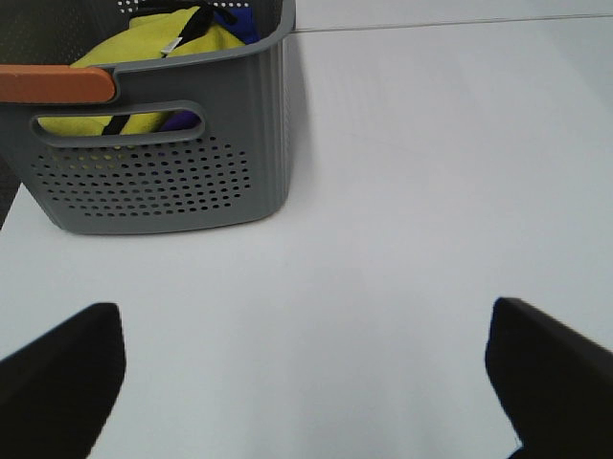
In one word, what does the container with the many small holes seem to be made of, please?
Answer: Plastic
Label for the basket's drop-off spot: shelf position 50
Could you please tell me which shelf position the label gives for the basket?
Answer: Shelf position 50
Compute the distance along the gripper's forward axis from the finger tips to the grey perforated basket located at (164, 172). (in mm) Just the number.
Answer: 250
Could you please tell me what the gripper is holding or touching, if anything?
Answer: Nothing; it appears empty.
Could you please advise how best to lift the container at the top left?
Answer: Hold its handles and keep it level.
